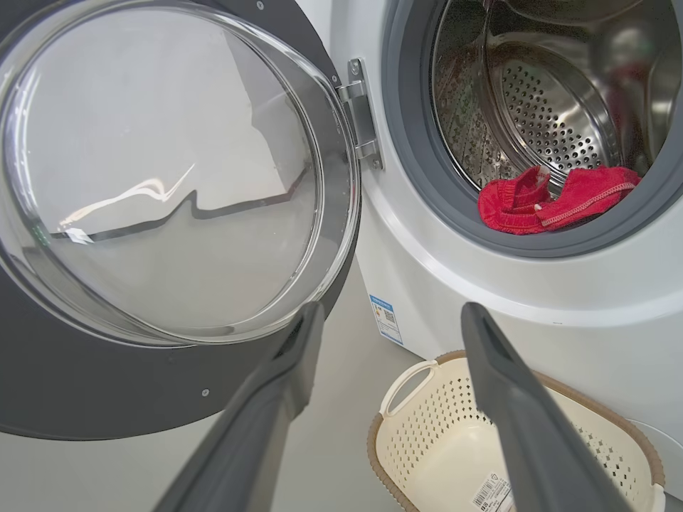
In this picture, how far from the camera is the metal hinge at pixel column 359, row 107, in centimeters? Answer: 45 centimeters
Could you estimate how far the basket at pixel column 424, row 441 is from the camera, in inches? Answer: 20 inches
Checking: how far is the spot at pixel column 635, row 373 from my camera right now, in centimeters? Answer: 31 centimeters
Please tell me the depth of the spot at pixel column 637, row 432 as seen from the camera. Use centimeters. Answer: 32 centimeters
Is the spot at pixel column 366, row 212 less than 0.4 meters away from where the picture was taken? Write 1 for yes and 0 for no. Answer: 0
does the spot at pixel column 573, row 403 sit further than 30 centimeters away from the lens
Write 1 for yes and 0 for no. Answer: 1
